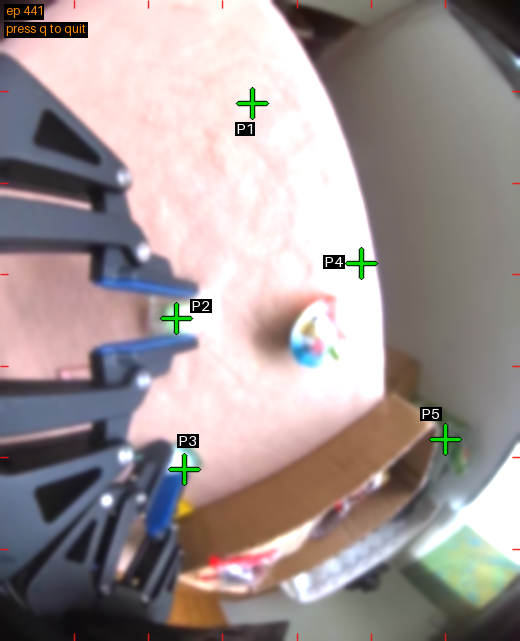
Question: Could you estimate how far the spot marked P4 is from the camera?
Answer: 15.8 cm

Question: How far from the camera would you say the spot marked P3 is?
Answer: 13.9 cm

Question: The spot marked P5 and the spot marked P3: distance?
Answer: 72.8 cm

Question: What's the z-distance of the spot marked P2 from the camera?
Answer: 11.5 cm

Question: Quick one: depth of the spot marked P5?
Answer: 47.8 cm

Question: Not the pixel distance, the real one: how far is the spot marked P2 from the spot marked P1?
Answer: 13.3 cm

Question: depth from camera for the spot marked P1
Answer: 10.8 cm

